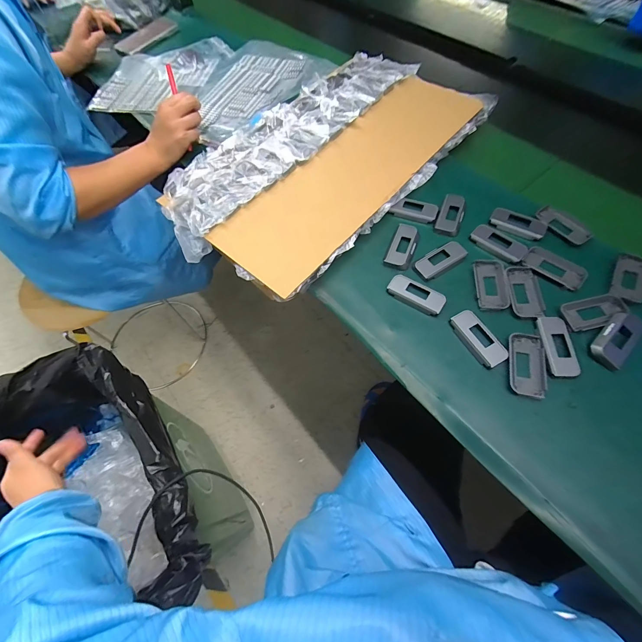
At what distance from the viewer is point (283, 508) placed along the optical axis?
0.92 m

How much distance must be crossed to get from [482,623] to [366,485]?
0.29 metres

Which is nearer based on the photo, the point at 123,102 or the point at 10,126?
the point at 10,126

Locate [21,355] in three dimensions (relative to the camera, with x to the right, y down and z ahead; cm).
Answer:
(-112.8, 13.1, 119.3)

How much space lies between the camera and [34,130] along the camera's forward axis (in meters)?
0.46

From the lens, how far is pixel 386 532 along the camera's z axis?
38.9 centimetres

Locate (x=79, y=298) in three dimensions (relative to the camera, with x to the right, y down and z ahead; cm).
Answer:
(-57.8, -5.3, 75.9)

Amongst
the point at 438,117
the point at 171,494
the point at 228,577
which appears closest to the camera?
the point at 171,494

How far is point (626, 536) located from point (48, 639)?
1.637 feet

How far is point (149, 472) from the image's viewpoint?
18.64 inches

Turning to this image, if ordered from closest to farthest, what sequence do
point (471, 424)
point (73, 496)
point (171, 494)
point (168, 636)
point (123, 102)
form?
point (168, 636) < point (471, 424) < point (73, 496) < point (171, 494) < point (123, 102)

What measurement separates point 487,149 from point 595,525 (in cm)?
54.3

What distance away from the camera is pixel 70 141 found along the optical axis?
559mm

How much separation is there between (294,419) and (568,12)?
51.71 inches

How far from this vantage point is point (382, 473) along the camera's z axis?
478mm

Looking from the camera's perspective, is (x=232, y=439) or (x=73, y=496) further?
(x=232, y=439)

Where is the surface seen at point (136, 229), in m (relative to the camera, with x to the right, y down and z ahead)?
(-0.418, -0.207, 0.719)

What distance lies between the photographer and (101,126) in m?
1.06

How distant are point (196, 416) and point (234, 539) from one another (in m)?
0.39

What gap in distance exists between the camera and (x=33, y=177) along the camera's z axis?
1.552 ft

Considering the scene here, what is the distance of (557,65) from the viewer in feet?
2.23

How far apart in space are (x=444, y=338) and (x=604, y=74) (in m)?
0.63

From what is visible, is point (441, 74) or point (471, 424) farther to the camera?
point (441, 74)
